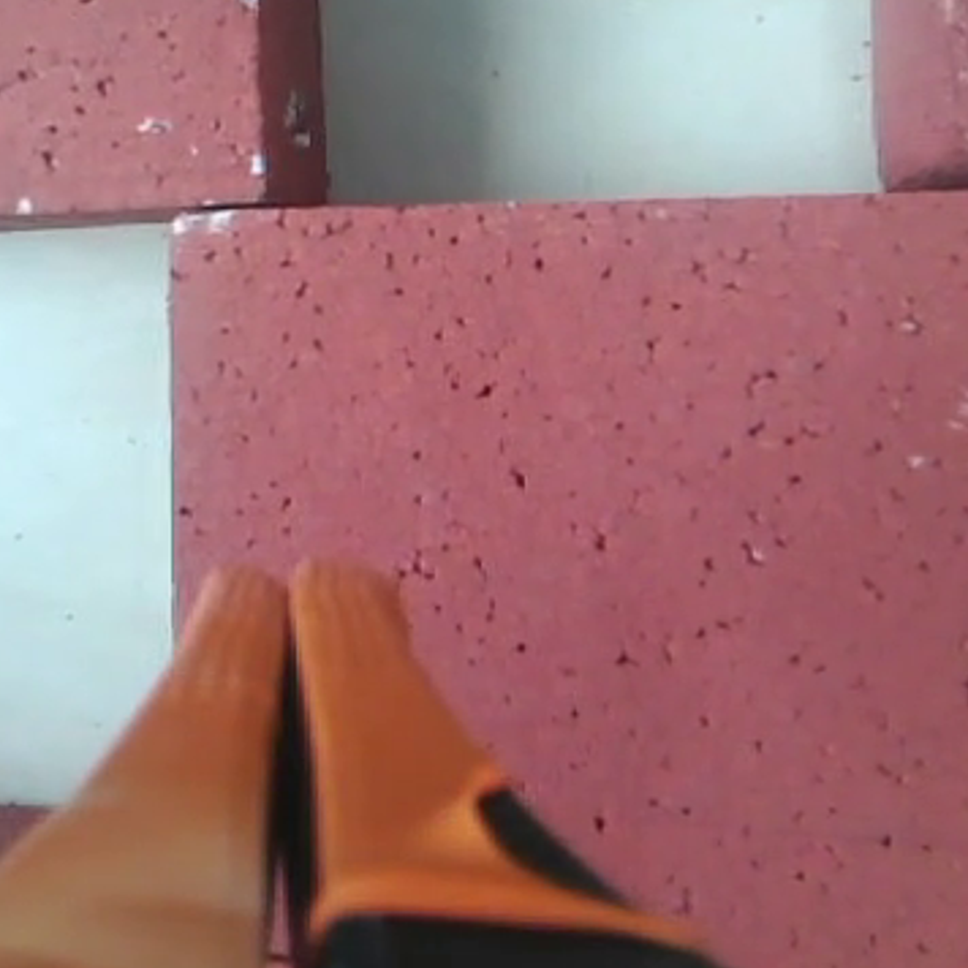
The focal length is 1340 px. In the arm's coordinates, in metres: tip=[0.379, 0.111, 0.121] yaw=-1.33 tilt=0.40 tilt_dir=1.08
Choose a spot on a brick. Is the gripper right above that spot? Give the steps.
Brick: pixel (759, 501)
Spot straight below the gripper: (458, 469)
Offset right in the picture: about 0.044 m
Offset up in the picture: about -0.002 m
Picture right, in the arm's axes = (cos(yaw), sin(yaw)) = (cos(-1.33), sin(-1.33)) = (0.238, -0.971)
Picture up, in the arm's axes = (-sin(yaw), cos(yaw)) = (0.971, 0.238)
Move = offset right * picture right + offset up * picture up = 0.044 * (0.238, -0.971) + (-0.002) * (0.971, 0.238) = (0.009, -0.043) m
Goal = tip + move = (0.379, 0.111) + (0.009, -0.043) = (0.388, 0.068) m
Length of the move = sqrt(0.009^2 + (-0.043)^2) = 0.044 m
Lined up (within 0.02 m)? 0.044 >= 0.02, so no
